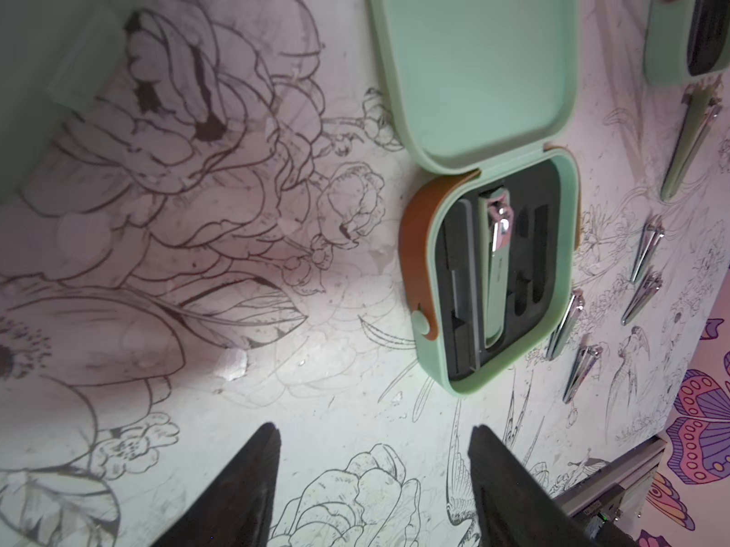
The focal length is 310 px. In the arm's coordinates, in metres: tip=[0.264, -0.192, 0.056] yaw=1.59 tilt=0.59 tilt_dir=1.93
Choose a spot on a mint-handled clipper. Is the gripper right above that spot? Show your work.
Mint-handled clipper: pixel (497, 226)
Going straight down, the gripper lands at: (319, 366)
Error right in the picture ≈ 0.082 m
Error up in the picture ≈ 0.053 m
Picture right, in the arm's axes = (cos(yaw), sin(yaw)) = (cos(1.59), sin(1.59)) = (-0.019, 1.000)
Picture up, in the arm's axes = (-sin(yaw), cos(yaw)) = (-1.000, -0.019)
Move = error right × picture right + error up × picture up = 0.082 × (-0.019, 1.000) + 0.053 × (-1.000, -0.019) = (-0.055, 0.081) m
Goal = tip + move = (0.264, -0.192) + (-0.055, 0.081) = (0.209, -0.111) m
Distance to move = √((-0.055)² + 0.081²) = 0.098 m
Lined up (within 0.02 m)? 0.098 ≥ 0.02, so no
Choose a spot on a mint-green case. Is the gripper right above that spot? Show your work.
Mint-green case: pixel (479, 63)
Going straight down, the gripper lands at: (319, 366)
Error right in the picture ≈ 0.072 m
Error up in the picture ≈ 0.117 m
Picture right, in the arm's axes = (cos(yaw), sin(yaw)) = (cos(1.59), sin(1.59)) = (-0.019, 1.000)
Picture up, in the arm's axes = (-sin(yaw), cos(yaw)) = (-1.000, -0.019)
Move = error right × picture right + error up × picture up = 0.072 × (-0.019, 1.000) + 0.117 × (-1.000, -0.019) = (-0.118, 0.070) m
Goal = tip + move = (0.264, -0.192) + (-0.118, 0.070) = (0.146, -0.122) m
Distance to move = √((-0.118)² + 0.070²) = 0.137 m
Lined up (within 0.02 m)? 0.137 ≥ 0.02, so no
